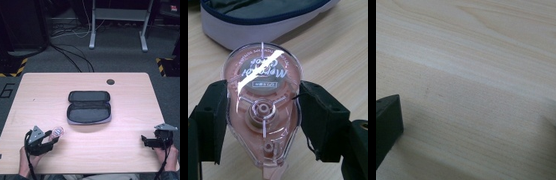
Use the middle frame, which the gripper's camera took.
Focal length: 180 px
whats closer to the camera point x=217, y=50 or point x=330, y=138
Answer: Point x=330, y=138
Can you tell if point x=210, y=58 is closer to the camera than point x=344, y=124? (yes/no)
Answer: No
Let me know the depth of point x=259, y=37.
Answer: 19.4cm
